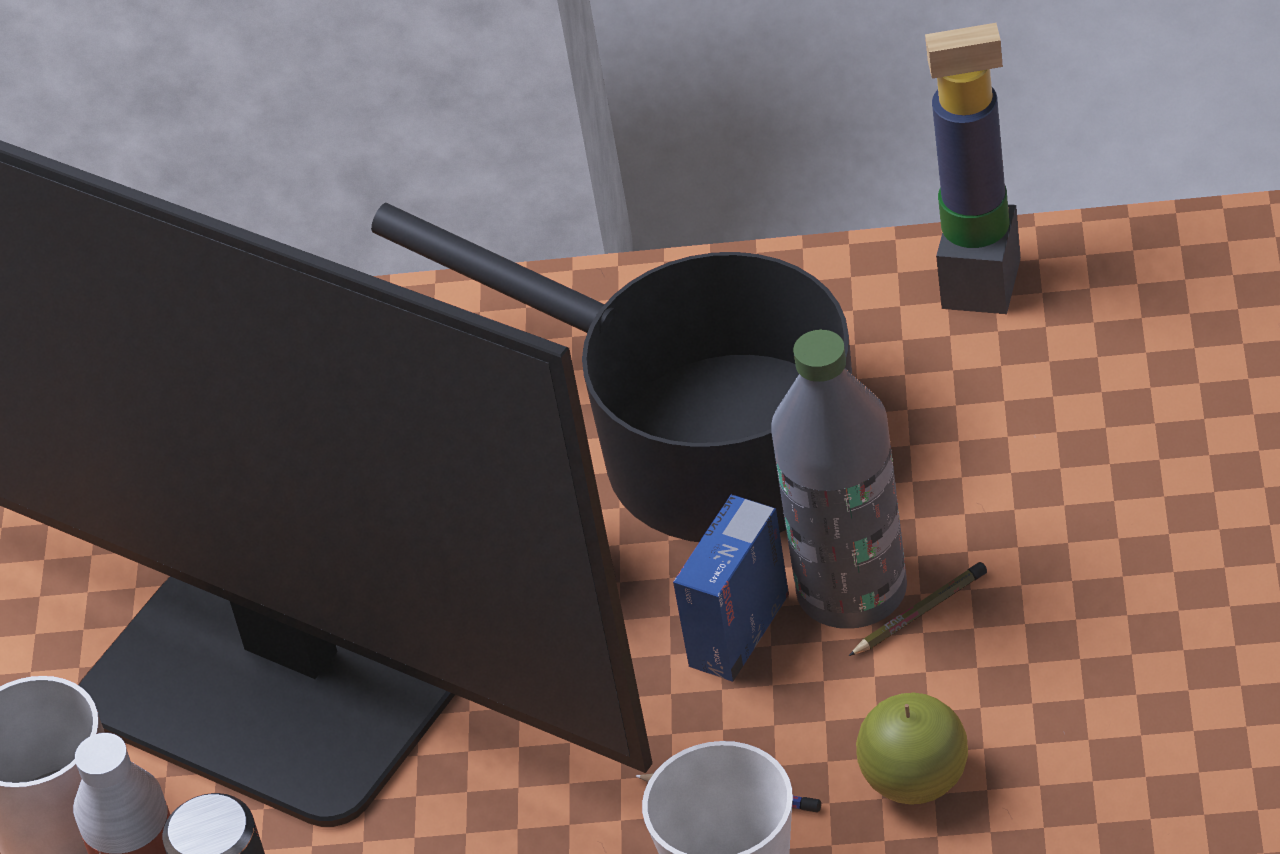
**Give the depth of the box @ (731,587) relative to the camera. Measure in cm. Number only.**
250

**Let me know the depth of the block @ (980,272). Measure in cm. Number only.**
271

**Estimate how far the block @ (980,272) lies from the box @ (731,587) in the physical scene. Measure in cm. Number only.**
33

